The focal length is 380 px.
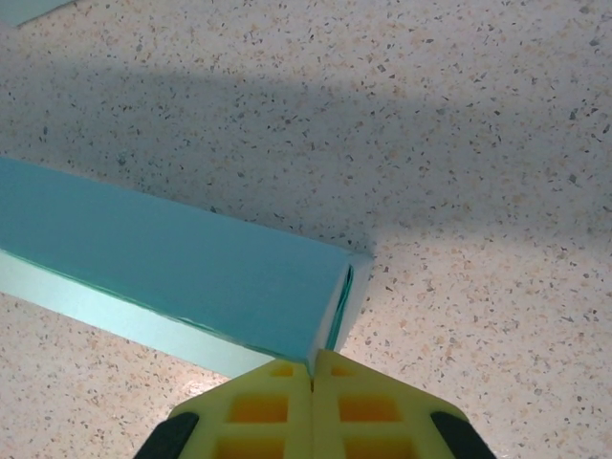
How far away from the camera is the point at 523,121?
0.187 metres

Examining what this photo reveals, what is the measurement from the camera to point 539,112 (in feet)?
0.610

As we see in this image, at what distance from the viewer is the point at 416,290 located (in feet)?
0.639

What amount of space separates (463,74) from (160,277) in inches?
7.23

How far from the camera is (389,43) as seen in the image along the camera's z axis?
0.203 m

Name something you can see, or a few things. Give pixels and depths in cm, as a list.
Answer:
- box (173, 269): 9.0 cm

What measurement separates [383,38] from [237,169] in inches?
4.29

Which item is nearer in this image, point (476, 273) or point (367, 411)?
point (367, 411)

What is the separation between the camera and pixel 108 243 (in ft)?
0.318

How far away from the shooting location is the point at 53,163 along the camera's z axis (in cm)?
24.7

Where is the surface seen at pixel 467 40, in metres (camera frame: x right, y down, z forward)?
(0.084, -0.101, 0.195)

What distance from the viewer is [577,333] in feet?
0.585

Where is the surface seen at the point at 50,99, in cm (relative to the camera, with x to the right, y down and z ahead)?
(-17.3, -9.0, 25.0)

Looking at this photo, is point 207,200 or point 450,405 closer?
point 450,405

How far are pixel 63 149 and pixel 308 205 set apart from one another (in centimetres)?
17.1

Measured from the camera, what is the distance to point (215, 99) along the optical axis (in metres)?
0.224

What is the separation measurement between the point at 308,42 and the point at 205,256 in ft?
0.550
